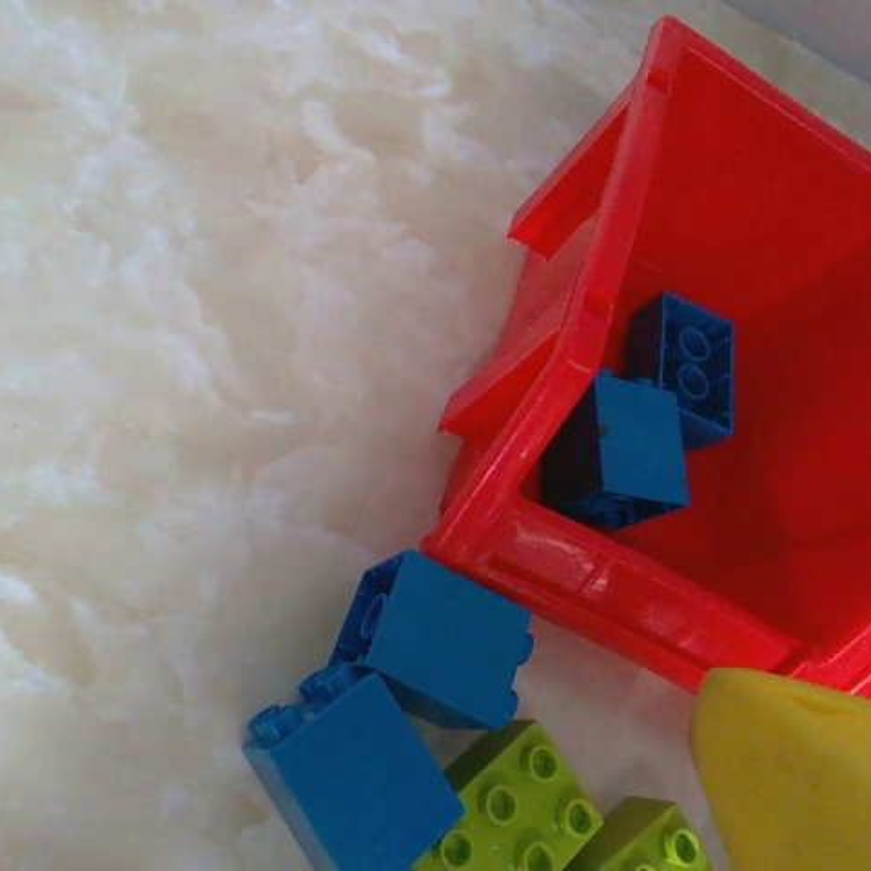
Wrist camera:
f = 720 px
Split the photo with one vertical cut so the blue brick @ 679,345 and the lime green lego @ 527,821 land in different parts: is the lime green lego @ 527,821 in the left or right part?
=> Left
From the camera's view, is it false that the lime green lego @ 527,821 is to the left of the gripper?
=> Yes
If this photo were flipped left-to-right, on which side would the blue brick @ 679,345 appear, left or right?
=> Left
